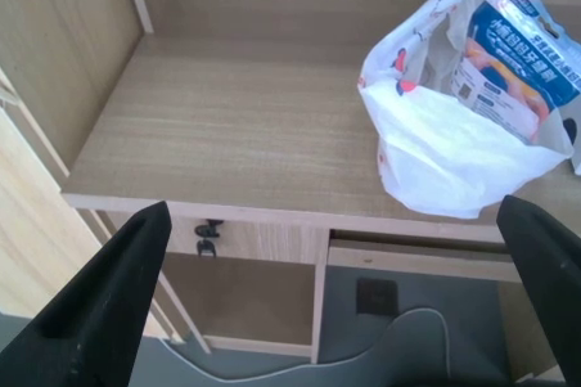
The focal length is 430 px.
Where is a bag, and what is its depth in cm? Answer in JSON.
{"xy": [456, 163], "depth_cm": 42.0}
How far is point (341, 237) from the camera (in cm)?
57.7
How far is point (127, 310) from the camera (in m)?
0.098
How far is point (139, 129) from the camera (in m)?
0.552
